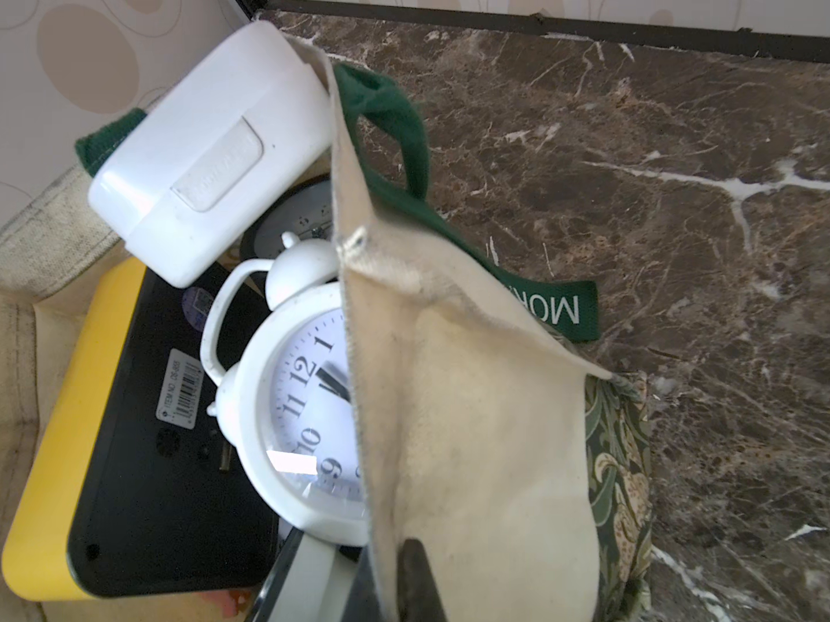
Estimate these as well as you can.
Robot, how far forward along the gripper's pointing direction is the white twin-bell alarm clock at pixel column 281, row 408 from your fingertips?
About 1.8 inches, forward only.
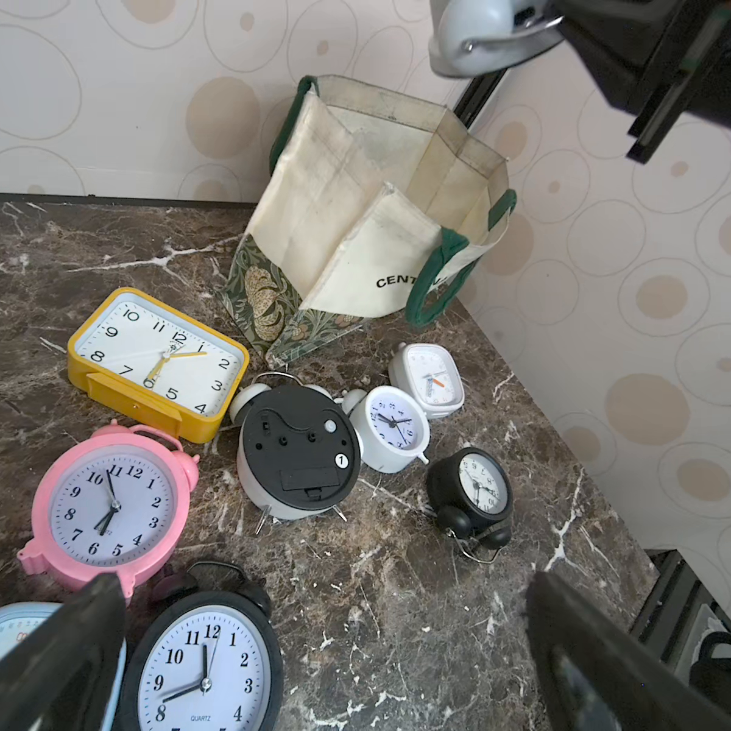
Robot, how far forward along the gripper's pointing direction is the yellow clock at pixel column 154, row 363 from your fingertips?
About 11.2 inches, forward only.
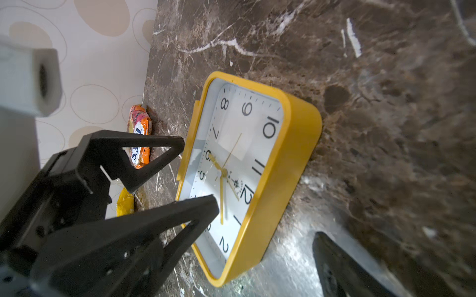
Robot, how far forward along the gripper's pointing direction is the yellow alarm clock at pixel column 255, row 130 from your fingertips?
About 2.1 inches, forward only.
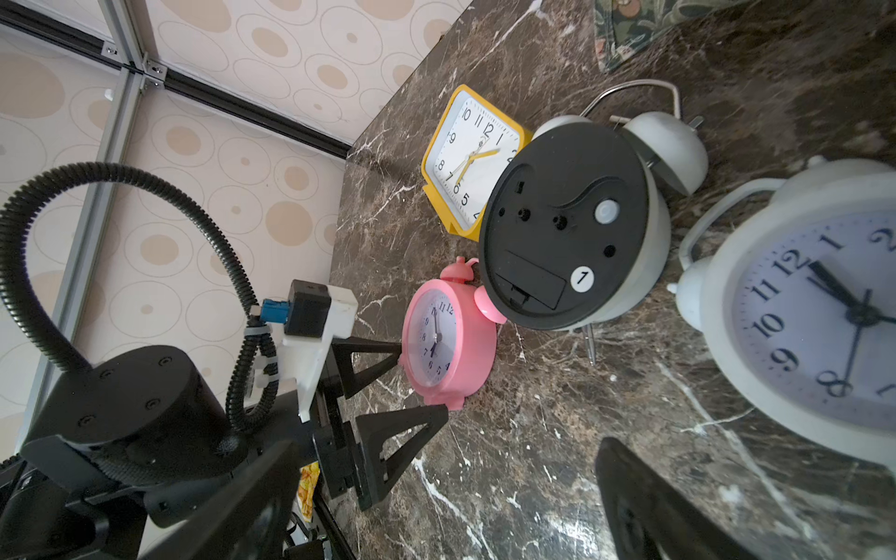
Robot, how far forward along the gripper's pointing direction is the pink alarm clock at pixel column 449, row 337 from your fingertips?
About 7.1 inches, forward only.
